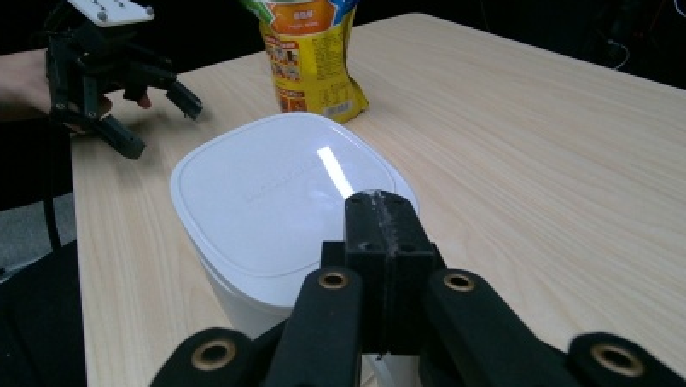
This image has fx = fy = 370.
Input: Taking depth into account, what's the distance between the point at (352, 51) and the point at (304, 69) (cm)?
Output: I get 23.8 cm.
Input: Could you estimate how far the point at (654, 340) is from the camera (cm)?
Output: Roughly 20.2 cm from the viewpoint.
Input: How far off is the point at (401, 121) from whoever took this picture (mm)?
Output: That's 395 mm.
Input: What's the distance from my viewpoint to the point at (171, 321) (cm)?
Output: I'd say 22.8 cm.
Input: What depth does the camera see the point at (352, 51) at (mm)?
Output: About 561 mm from the camera.
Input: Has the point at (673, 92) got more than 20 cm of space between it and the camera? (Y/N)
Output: Y
